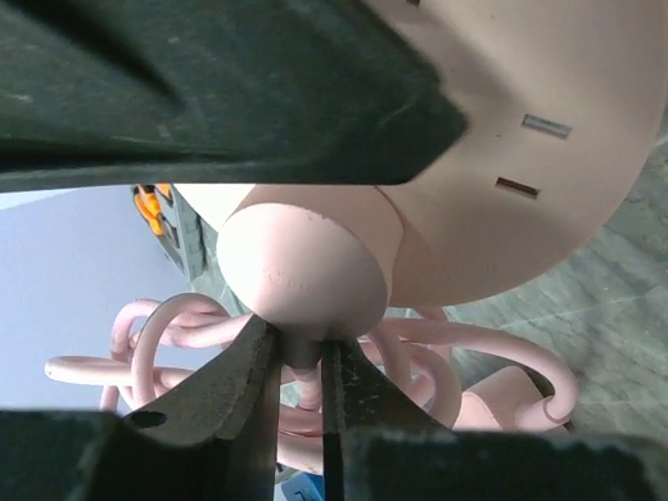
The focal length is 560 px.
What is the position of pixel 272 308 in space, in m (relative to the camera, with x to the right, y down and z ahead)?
(-0.013, 0.012, 0.117)

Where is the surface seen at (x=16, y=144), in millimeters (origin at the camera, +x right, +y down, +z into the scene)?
(-45, -15, 77)

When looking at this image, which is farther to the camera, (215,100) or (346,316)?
(346,316)

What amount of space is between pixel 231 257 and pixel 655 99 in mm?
79

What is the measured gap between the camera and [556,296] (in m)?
0.200

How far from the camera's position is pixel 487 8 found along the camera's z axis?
0.276 ft

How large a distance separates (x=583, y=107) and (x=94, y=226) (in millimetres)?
724

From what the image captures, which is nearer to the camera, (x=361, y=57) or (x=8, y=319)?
(x=361, y=57)

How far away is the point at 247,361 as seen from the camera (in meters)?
0.104

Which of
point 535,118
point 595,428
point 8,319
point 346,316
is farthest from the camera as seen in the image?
point 8,319

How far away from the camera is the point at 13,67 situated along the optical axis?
6.9 cm

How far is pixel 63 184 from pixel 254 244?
3.8 cm

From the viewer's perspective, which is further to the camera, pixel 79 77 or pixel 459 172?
pixel 459 172

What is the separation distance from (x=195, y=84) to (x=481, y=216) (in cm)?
6.3

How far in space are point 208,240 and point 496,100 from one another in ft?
1.611

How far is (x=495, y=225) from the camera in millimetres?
110

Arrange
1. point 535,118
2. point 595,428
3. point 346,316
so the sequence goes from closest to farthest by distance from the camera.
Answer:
point 535,118
point 346,316
point 595,428

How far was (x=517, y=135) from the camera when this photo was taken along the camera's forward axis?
0.097 meters

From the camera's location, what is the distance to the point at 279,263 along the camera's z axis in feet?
0.357

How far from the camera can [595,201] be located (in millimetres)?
101

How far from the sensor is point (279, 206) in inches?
3.98

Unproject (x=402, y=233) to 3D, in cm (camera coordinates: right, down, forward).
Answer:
(1.4, -0.4, 11.6)

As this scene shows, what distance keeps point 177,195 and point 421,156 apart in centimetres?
48.7
